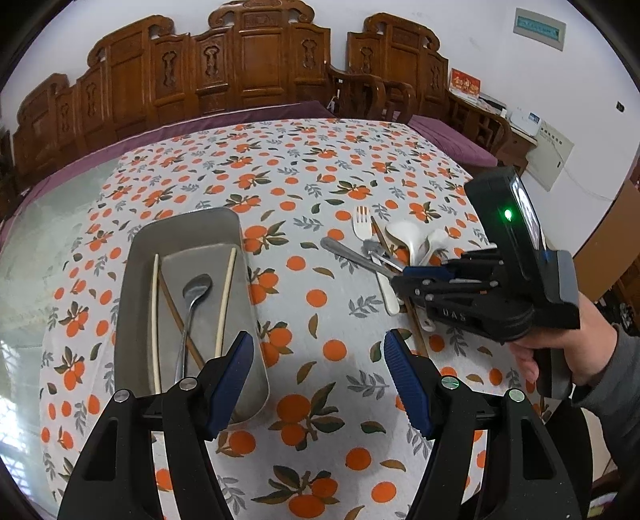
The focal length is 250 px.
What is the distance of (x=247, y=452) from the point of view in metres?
0.151

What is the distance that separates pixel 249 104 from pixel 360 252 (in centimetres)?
111.7

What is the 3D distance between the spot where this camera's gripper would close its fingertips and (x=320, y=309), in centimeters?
10.9

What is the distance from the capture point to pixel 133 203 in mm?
322

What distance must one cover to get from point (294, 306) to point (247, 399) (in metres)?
0.100

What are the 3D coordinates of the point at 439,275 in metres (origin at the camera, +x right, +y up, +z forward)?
(0.117, -0.003, 0.220)

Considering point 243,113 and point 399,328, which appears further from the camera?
point 243,113

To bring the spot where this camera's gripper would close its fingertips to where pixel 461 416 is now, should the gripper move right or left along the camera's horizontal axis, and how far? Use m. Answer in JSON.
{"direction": "right", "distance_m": 0.045}

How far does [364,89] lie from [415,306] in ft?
2.759

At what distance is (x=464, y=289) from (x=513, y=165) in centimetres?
170.6

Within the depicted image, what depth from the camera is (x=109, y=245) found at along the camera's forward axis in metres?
0.262

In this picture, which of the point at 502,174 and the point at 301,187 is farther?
the point at 301,187

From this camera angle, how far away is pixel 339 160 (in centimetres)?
43.3

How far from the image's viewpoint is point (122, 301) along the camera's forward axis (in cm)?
16.5

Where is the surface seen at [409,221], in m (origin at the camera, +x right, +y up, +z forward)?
(0.118, 0.067, 0.306)

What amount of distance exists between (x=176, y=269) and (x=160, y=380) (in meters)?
0.127

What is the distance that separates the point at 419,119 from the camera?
107.6 centimetres

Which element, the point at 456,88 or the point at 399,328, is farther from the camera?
the point at 456,88

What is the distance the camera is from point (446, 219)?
35.6 cm

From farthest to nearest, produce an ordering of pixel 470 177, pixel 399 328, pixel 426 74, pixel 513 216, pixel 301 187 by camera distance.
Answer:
pixel 426 74, pixel 470 177, pixel 301 187, pixel 399 328, pixel 513 216

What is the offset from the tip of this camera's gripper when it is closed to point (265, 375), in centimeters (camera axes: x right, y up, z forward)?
(-4.6, -5.3, 6.3)

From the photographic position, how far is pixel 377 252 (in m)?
0.278

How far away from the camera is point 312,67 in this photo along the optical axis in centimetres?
92.7

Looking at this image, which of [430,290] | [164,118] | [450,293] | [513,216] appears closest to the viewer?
[513,216]

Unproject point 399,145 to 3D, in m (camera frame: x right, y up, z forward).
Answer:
(0.197, 0.314, 0.527)

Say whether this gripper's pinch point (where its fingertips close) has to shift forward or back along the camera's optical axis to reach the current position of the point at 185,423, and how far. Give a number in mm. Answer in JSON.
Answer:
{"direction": "back", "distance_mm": 75}

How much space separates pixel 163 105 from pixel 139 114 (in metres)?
0.145
